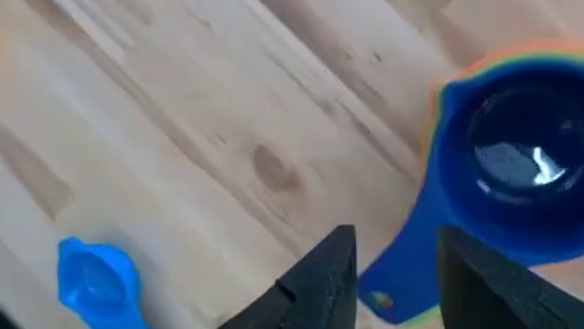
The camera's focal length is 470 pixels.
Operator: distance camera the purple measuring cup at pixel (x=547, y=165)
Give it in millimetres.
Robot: Approximately 188 mm.
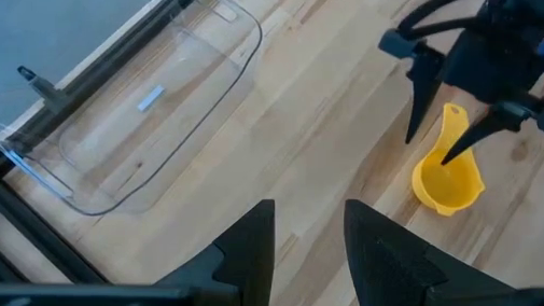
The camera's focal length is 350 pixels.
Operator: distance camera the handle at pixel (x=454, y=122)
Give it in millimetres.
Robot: Approximately 421 mm.
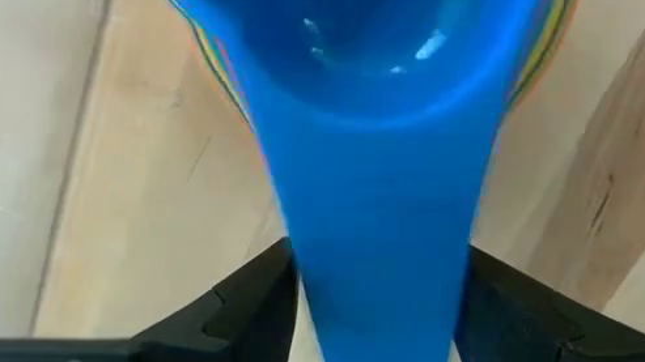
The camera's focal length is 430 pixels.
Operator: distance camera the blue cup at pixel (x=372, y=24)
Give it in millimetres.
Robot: Approximately 72 mm.
